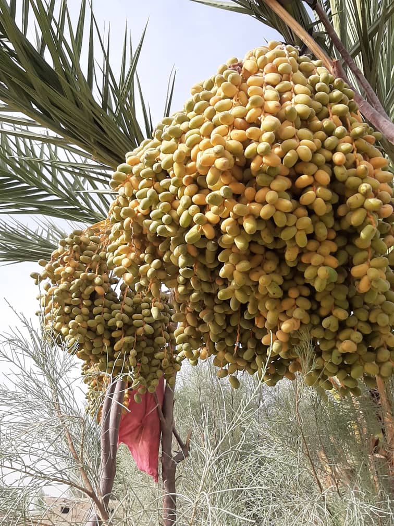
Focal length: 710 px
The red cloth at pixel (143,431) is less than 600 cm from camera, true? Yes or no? yes
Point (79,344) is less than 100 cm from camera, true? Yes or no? no
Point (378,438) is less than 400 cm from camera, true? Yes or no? yes
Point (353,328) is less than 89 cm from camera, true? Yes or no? no
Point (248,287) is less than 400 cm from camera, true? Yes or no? yes
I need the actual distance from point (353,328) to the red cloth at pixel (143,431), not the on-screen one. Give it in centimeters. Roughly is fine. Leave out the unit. 114
